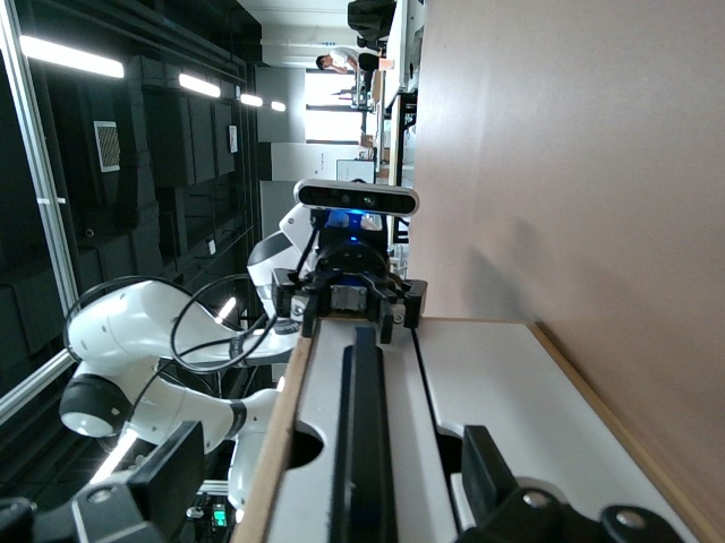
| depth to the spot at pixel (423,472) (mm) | 211 |
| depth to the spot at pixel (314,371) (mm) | 297 |
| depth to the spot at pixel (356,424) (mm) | 225 |
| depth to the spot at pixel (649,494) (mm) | 203 |
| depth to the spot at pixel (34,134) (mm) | 1277 |
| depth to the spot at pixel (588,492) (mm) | 203 |
